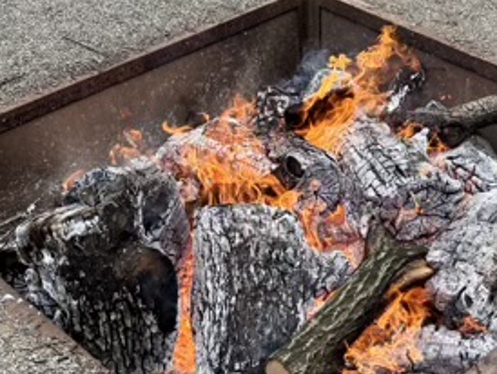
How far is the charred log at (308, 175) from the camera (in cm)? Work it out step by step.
Edge pixels: (266, 148), (350, 195)
Physical size ≈ 30.9 cm
Size in pixels = sqrt((350 - 266)^2 + (195 - 148)^2) = 96 px
Focal length ≈ 980 px
Distance from the camera = focal length * physical size / size in pixels = 980 * 30.9 / 96 = 315.4 cm
